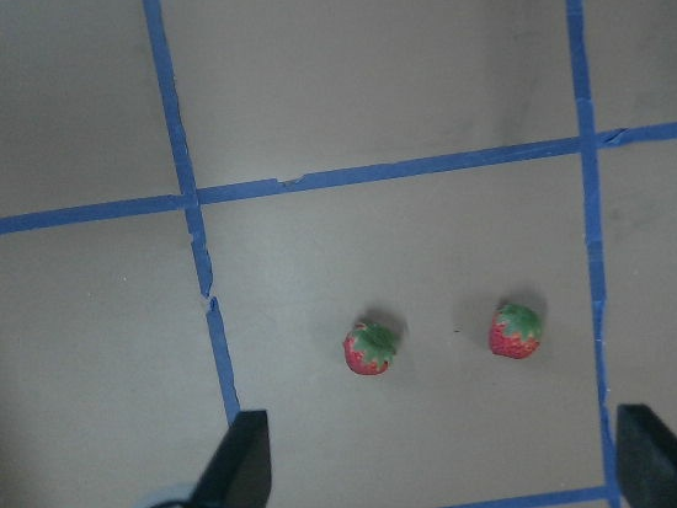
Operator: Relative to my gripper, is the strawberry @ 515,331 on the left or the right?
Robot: Hmm, right.
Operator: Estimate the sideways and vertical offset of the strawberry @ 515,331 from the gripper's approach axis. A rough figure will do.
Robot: Move 2 inches to the right and 1 inch down.
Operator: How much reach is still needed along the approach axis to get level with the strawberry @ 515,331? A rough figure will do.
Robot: About 7 inches along the axis.
